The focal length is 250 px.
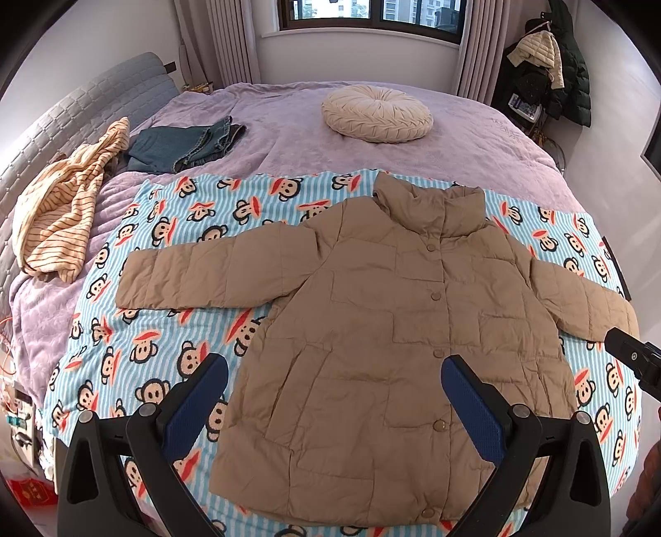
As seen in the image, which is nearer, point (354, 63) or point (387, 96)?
point (387, 96)

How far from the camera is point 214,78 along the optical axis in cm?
134.5

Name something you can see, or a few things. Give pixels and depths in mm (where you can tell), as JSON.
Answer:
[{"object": "crumpled striped cream garment", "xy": [61, 207]}, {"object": "purple bedspread", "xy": [288, 128], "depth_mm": 758}, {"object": "blue striped monkey-print blanket", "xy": [165, 331], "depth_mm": 391}, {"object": "round cream cushion", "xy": [376, 112], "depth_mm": 609}, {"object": "rack", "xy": [546, 71]}, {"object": "tan quilted puffer jacket", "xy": [372, 331], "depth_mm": 358}]

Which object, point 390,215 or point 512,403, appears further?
point 390,215

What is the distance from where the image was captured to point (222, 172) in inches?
25.02

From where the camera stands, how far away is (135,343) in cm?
37.2

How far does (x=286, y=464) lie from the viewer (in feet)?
0.770

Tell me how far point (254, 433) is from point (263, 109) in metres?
1.154

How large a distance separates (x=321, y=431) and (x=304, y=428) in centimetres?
2.1

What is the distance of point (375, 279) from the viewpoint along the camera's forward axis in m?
0.393

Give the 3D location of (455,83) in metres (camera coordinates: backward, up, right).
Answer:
(-1.178, 1.329, 0.824)

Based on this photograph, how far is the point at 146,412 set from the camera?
0.060 meters

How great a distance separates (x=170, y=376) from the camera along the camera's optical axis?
343 millimetres

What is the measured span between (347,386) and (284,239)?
27.0cm

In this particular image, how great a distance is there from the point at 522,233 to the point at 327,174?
0.495 m

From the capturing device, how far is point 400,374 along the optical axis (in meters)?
0.313

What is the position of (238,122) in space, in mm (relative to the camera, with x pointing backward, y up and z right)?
(-836, 643, -380)

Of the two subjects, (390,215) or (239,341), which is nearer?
(239,341)
